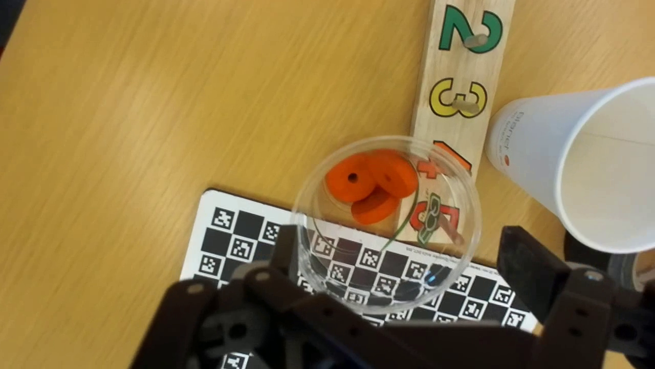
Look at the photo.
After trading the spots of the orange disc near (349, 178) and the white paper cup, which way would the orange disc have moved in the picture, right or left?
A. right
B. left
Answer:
A
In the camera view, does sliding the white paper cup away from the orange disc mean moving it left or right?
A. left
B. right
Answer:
B
